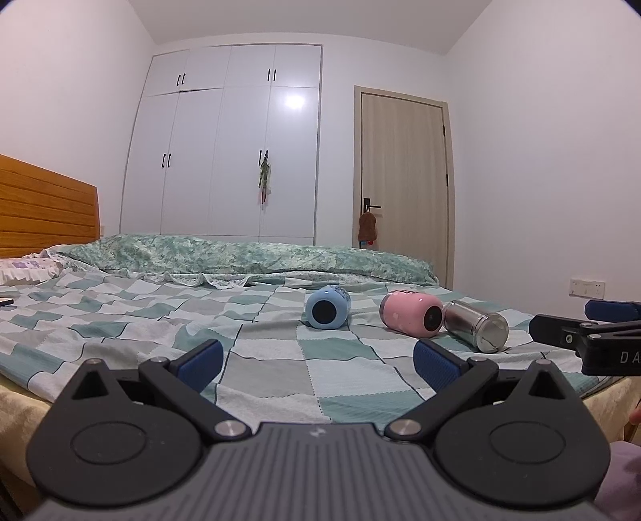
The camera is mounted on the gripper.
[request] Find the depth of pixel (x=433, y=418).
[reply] 0.2 ft
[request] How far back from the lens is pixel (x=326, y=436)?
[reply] 0.2 ft
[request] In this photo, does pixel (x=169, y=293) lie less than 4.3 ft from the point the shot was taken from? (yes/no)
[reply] yes
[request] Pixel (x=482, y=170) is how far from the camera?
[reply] 6.8 ft
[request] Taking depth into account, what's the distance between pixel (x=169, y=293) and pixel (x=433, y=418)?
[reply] 3.1 ft
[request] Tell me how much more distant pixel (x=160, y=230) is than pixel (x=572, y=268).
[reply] 3.4 ft
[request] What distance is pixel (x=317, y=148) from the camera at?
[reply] 7.7 ft
